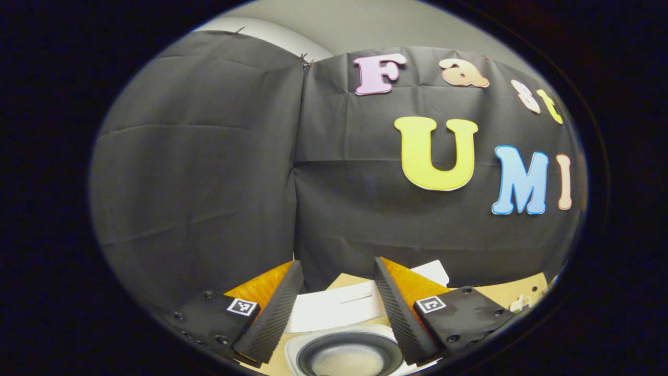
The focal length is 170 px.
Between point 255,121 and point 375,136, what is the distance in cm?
50.4

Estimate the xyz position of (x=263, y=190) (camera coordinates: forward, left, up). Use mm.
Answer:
(677, 307, -3)

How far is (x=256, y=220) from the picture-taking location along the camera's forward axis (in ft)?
2.136

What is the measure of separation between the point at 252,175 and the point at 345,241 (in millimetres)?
498

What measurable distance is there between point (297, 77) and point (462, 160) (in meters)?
0.940

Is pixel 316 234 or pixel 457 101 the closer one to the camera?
pixel 457 101

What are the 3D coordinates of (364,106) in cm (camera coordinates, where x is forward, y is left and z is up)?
(59.4, -12.3, 38.3)

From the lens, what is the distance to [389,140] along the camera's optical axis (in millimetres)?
560

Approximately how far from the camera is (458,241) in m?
0.462

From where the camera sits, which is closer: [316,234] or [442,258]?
[442,258]

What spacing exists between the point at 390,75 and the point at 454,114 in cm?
31.3

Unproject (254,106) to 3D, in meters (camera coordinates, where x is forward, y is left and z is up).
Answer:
(0.589, 0.348, 0.414)

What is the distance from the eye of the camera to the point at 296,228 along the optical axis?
82.3 centimetres

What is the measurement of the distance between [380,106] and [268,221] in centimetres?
73.1

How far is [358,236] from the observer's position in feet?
2.102

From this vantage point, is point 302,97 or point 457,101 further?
point 302,97

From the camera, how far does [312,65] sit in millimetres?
715

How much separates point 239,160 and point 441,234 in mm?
830

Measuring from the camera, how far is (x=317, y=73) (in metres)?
0.711

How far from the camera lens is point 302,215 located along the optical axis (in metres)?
0.771
